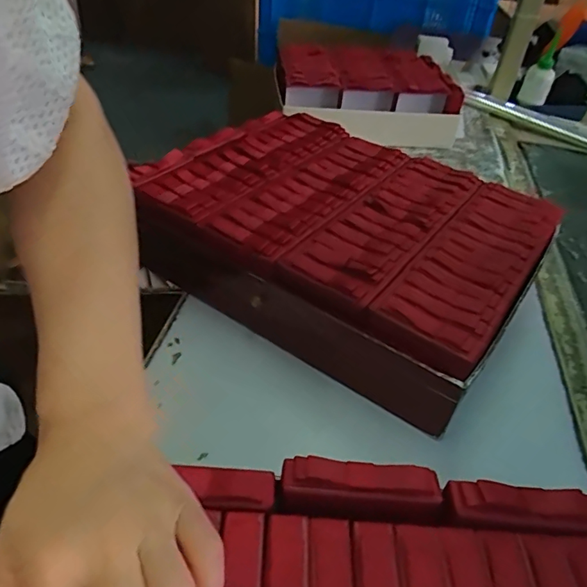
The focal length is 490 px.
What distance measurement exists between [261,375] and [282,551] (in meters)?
0.25

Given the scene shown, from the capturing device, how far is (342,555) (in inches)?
9.79

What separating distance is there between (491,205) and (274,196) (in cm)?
22.6

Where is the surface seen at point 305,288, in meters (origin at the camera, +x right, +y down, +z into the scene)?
(0.011, -0.004, 0.422)

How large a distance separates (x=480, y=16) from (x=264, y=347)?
2434 mm

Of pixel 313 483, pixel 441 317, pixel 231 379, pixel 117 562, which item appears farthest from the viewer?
pixel 231 379

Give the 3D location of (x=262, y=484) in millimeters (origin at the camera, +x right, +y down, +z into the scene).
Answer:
(-17, 107, 277)

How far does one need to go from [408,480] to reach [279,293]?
0.21 m

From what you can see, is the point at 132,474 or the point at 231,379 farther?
the point at 231,379

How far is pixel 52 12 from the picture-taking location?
0.801 feet

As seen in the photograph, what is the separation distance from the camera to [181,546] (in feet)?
0.66

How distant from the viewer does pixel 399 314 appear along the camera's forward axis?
38.6 centimetres

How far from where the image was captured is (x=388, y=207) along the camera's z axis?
0.51m

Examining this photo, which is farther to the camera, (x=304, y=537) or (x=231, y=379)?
(x=231, y=379)

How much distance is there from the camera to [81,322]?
0.25 m

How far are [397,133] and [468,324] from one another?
57.3cm

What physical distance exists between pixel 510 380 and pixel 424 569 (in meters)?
0.26

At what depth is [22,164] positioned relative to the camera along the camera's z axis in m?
0.24

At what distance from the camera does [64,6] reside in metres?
0.25

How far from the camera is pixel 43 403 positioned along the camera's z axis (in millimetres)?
243

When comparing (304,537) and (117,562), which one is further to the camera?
(304,537)

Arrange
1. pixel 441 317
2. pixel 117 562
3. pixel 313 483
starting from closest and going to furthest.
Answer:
pixel 117 562 < pixel 313 483 < pixel 441 317

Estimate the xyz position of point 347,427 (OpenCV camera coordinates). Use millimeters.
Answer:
(50, 124, 456)
